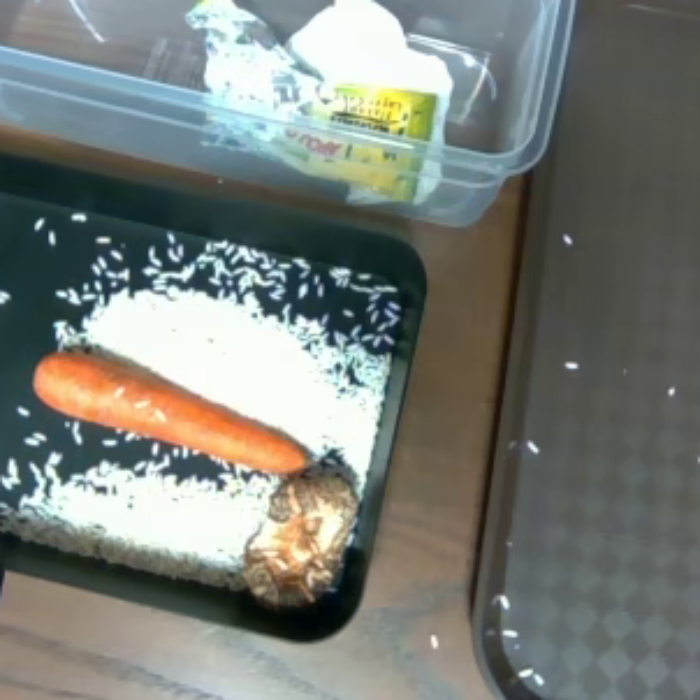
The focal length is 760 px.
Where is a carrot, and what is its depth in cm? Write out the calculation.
Position in the image: (105, 390)
Endpoints: (35, 371), (300, 446)
Apparent span = sqrt((300 - 35)^2 + (446 - 371)^2) = 275 px
True span: about 13.1 cm
Depth = focal length * true span / apparent span = 760 * 13.1 / 275 = 36.2 cm
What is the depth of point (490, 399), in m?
0.381
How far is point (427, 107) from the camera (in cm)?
38.8
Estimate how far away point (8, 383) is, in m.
0.380
